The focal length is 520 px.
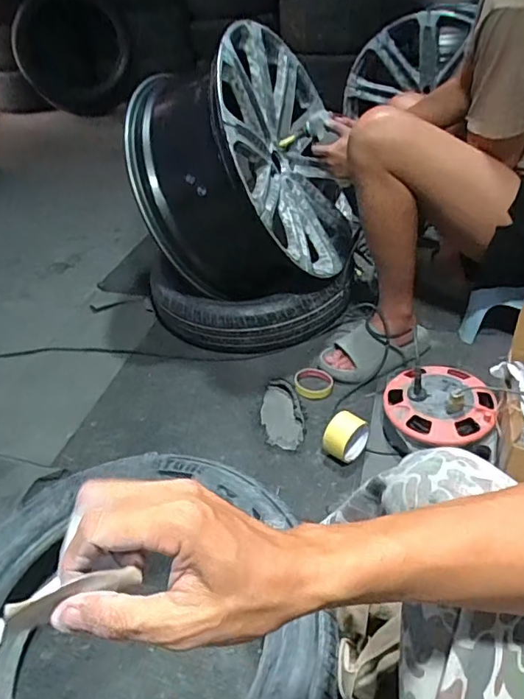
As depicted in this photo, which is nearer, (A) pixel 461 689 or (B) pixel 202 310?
(A) pixel 461 689

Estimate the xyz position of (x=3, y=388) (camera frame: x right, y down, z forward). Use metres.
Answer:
(-0.632, 0.095, 1.275)

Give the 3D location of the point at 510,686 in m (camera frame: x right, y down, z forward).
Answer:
(0.171, 0.232, 0.357)

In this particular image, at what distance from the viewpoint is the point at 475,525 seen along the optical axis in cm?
32.7

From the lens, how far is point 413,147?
886 mm

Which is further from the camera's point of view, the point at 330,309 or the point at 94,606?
the point at 330,309

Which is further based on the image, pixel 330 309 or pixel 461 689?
pixel 330 309

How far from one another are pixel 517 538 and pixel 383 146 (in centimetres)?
74.6

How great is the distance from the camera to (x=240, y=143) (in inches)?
39.31

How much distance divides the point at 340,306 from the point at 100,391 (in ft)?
2.005

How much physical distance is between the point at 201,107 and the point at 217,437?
0.650 meters

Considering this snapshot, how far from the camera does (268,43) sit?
1.176 metres

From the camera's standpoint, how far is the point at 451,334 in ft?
4.159

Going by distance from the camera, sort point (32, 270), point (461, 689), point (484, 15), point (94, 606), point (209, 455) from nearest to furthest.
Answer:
1. point (94, 606)
2. point (461, 689)
3. point (484, 15)
4. point (209, 455)
5. point (32, 270)

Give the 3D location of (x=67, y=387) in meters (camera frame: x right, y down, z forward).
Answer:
(-0.465, 0.090, 1.247)

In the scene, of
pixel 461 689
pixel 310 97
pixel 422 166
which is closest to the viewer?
pixel 461 689

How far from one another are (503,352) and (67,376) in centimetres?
103.7

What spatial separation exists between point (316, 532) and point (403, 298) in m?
0.895

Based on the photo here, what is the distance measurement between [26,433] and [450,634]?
997 millimetres

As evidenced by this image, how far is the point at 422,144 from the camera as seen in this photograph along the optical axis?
883mm

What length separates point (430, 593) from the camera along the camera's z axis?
31.6 centimetres

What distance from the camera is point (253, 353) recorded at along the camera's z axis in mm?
1258

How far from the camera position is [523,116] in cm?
86.3
